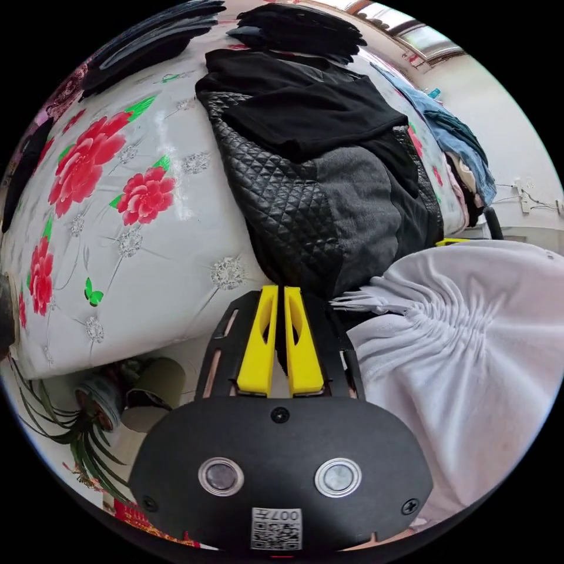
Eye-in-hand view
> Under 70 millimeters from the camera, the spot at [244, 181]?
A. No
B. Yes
A. No
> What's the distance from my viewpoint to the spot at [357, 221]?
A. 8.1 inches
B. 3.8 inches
A. 8.1 inches
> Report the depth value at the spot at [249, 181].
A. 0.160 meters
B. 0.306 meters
A. 0.160 meters
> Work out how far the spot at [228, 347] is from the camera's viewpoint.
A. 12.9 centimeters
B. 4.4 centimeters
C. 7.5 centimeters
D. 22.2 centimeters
C. 7.5 centimeters
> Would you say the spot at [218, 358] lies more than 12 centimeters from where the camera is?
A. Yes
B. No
B. No
